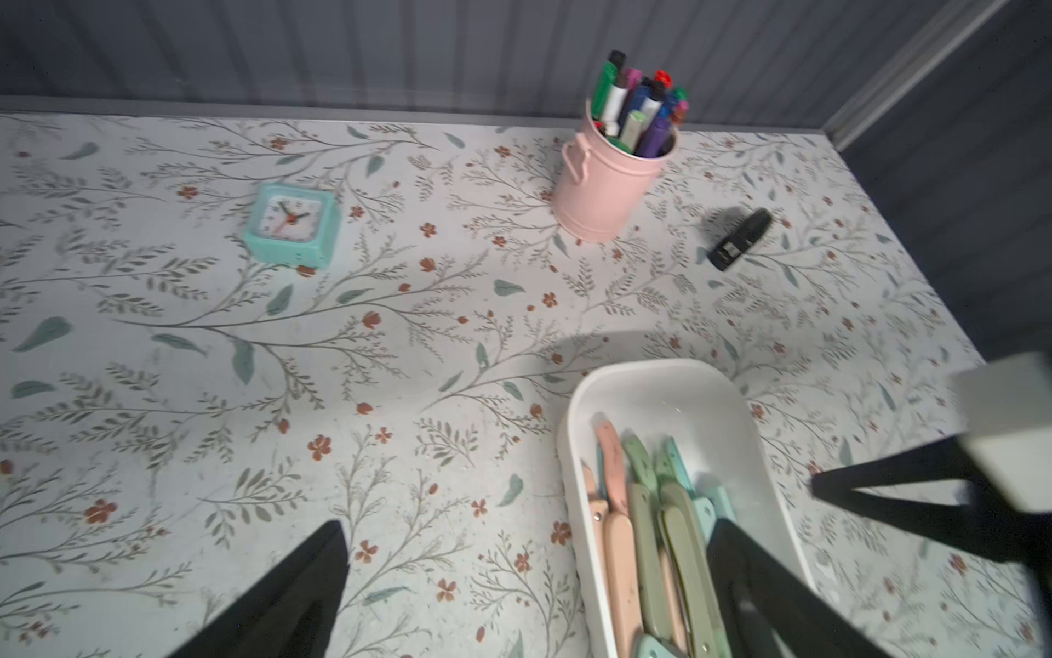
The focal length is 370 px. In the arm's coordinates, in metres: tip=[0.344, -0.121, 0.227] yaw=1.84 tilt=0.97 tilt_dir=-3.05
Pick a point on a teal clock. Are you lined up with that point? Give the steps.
Teal clock: at (292, 225)
Spot straight below the gripper: (457, 536)
Offset right in the image ≈ -0.162 m
Offset up in the image ≈ 0.224 m
Image right, in the arm's axes = (cos(yaw), sin(yaw)) = (cos(1.84), sin(1.84)) = (-0.266, 0.964)
Image up, in the arm's axes = (-sin(yaw), cos(yaw)) = (-0.964, -0.266)
Move = offset right × image right + offset up × image up = -0.162 × (-0.266, 0.964) + 0.224 × (-0.964, -0.266) = (-0.173, -0.216) m
Goal = tip + move = (0.344, -0.121) + (-0.173, -0.216) = (0.171, -0.337) m
Distance to move = √((-0.173)² + (-0.216)²) = 0.277 m
Lined up (within 0.02 m)? 0.277 ≥ 0.02, so no
